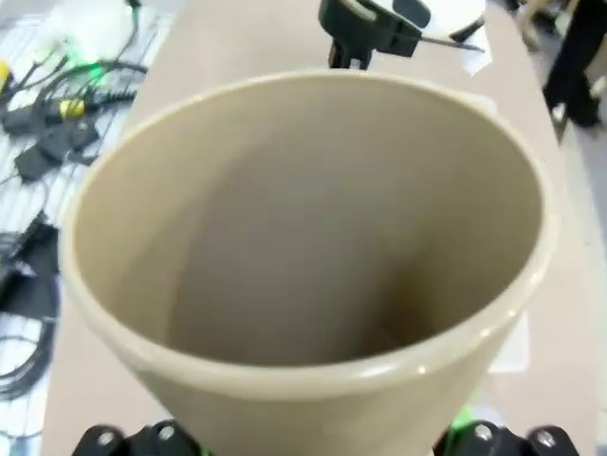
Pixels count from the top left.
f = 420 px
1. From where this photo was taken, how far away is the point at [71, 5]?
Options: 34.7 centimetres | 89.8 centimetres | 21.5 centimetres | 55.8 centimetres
55.8 centimetres
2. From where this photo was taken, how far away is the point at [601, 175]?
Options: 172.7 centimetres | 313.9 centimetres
172.7 centimetres
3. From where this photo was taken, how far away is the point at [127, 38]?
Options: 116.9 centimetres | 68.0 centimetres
68.0 centimetres
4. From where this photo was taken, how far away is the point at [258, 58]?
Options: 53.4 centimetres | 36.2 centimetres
53.4 centimetres
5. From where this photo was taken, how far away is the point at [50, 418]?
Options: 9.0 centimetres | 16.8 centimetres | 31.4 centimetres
31.4 centimetres
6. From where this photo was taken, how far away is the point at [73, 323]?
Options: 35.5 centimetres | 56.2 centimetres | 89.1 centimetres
35.5 centimetres
